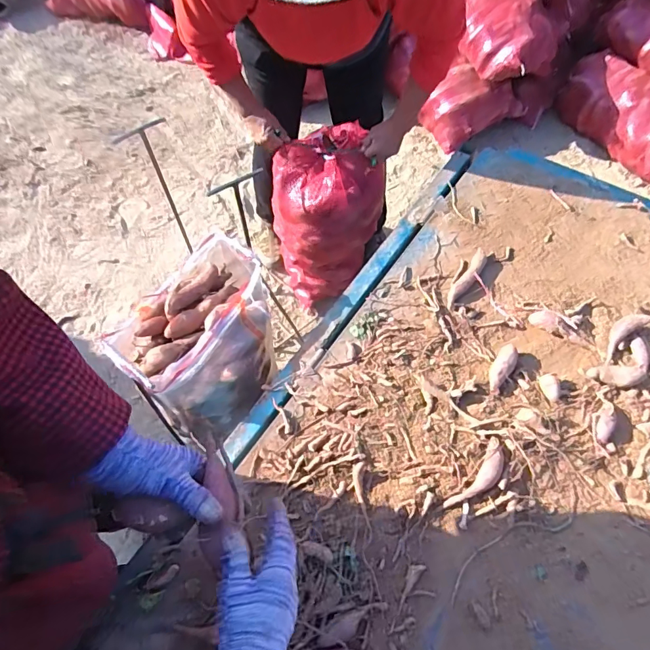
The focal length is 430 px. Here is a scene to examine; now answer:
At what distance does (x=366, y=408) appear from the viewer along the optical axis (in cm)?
76.1

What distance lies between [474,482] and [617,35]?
2283 mm

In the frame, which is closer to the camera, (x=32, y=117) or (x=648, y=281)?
(x=648, y=281)

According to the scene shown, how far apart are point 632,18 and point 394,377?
2203mm

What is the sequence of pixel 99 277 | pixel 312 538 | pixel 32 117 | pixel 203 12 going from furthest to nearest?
pixel 32 117 → pixel 99 277 → pixel 203 12 → pixel 312 538

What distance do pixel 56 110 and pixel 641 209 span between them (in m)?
2.649

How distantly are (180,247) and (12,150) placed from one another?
3.838ft

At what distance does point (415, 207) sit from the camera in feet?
3.355

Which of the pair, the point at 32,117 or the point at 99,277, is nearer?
the point at 99,277

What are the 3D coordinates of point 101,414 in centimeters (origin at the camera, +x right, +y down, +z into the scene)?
(-21.2, 8.5, 41.1)

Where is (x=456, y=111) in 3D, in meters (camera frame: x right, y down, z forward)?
(0.594, -0.961, 1.958)

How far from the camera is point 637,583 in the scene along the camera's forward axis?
640 millimetres

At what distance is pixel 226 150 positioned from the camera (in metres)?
2.034

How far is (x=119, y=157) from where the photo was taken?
2039 mm

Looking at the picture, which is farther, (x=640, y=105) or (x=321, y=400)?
(x=640, y=105)

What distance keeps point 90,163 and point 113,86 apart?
23.20 inches

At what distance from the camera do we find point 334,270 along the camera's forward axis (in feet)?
4.827

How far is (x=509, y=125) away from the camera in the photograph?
83.43 inches

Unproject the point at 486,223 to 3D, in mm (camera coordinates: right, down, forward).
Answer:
(365, -229, 979)

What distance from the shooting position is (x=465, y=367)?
0.801m

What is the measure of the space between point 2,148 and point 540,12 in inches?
103.17

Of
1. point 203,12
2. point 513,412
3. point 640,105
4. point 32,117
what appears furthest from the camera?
point 32,117

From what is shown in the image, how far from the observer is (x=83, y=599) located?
537 millimetres
